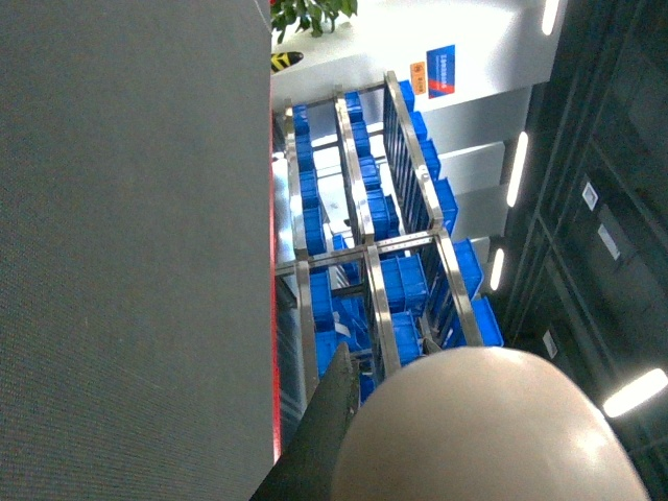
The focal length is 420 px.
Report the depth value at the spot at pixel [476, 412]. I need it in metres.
0.073
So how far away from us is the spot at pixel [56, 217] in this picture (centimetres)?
27.3
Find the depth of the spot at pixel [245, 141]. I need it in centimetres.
77.5
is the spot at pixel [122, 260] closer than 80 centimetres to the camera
yes
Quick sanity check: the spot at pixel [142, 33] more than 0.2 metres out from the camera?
yes
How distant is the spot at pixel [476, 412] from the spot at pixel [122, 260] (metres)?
0.330
